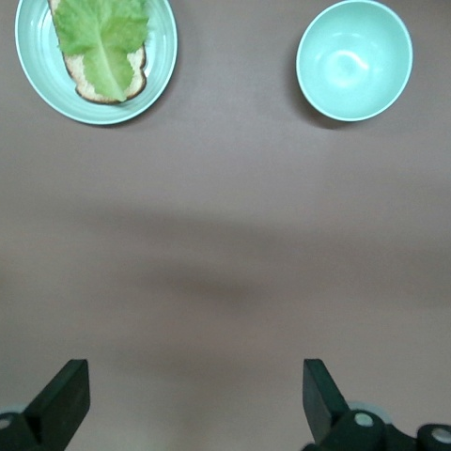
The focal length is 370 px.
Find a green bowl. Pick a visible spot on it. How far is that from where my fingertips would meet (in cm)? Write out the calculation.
Where the fingertips would meet: pixel (197, 367), depth ≈ 16.4 cm
Green bowl: pixel (355, 51), depth ≈ 45.9 cm
Ahead = object depth - fingertip depth = 45.9 - 16.4 = 29.5 cm
Right of the fingertips ≈ 18.2 cm
Down from the fingertips ≈ -28.9 cm
Straight-line distance = sqrt(ahead^2 + right^2 + down^2) = sqrt(29.5^2 + 18.2^2 + (-28.9)^2) = 45.1 cm
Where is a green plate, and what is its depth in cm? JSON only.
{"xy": [40, 56], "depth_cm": 46.1}
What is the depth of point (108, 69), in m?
0.431
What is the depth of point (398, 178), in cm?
50.8
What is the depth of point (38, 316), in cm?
55.1
